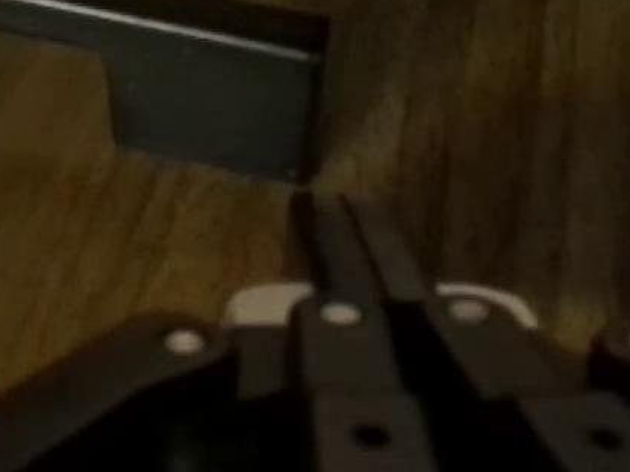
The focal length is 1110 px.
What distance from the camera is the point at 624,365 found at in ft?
0.412

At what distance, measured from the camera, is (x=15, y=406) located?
106 mm

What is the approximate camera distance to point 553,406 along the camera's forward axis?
10.9cm

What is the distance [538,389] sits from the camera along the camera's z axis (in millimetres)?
114

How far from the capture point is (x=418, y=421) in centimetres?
10.4

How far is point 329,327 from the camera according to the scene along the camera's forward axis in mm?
128

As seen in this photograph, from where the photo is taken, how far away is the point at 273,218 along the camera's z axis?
19.5 cm
